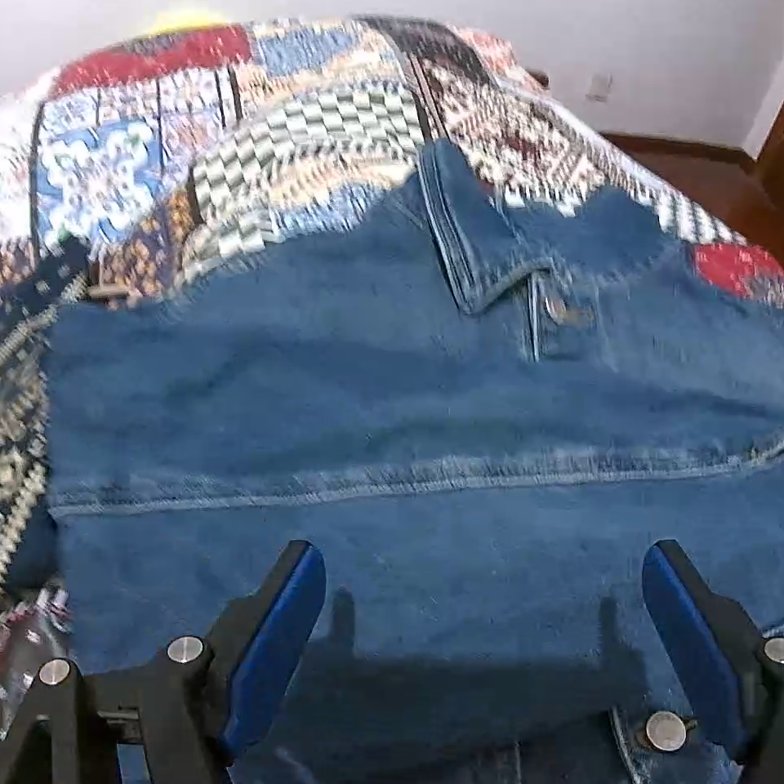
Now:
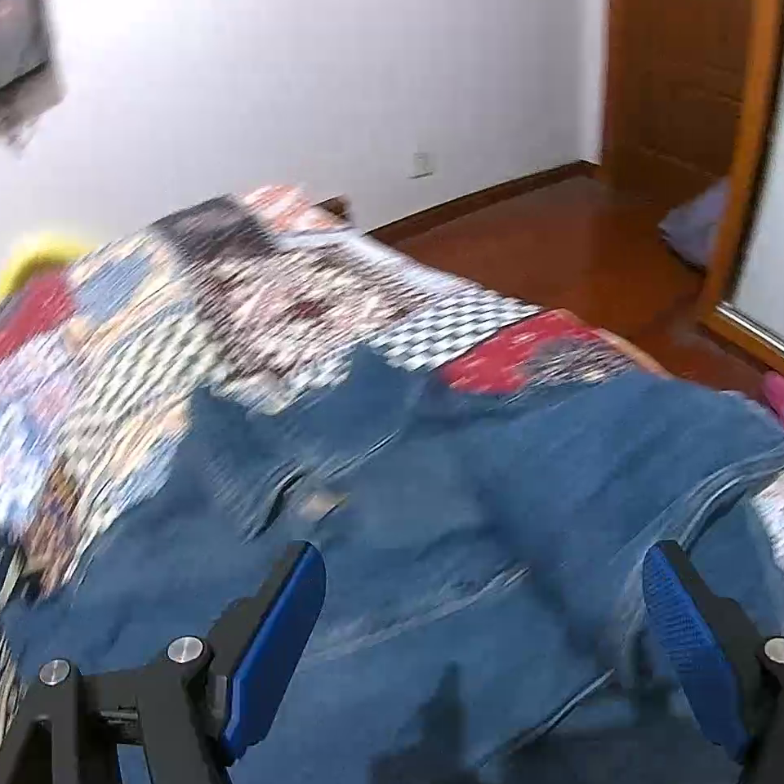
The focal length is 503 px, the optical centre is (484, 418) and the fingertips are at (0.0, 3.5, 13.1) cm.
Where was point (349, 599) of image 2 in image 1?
[577, 421]
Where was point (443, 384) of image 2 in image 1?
[690, 257]
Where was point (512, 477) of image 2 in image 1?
[756, 367]
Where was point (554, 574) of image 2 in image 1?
out of view
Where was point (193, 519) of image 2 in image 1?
[387, 269]
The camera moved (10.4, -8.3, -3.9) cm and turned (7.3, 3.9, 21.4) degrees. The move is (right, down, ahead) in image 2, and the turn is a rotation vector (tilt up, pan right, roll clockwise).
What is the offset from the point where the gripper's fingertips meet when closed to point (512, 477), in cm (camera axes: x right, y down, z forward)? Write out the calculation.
Same point in image 1: (756, 367)
Lens distortion: too large to triangulate
Depth by eye: about 30.7 cm
Right of the camera = (x - centre x) * depth / focal length = (512 - 484) * 30.7 / 503 = 1.7 cm
Down from the camera = (y - centre y) * depth / focal length = (477 - 418) * 30.7 / 503 = 3.6 cm
From the fingertips = (right, down, depth) - fingertips = (1.7, 3.6, 30.7) - (0.0, 3.5, 13.1) = (1.7, 0.1, 17.6) cm
Between the fingers? no
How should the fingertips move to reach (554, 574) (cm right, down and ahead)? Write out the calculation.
Same point in image 1: out of view, so can't triangulate
Depth by eye: about 26.0 cm
Right of the camera: about 3.7 cm
Down from the camera: about 8.4 cm
From the fingertips = (right, down, depth) - fingertips = (3.7, 8.4, 26.0) - (0.0, 3.5, 13.1) = (3.7, 4.9, 12.9) cm
Between the fingers? no
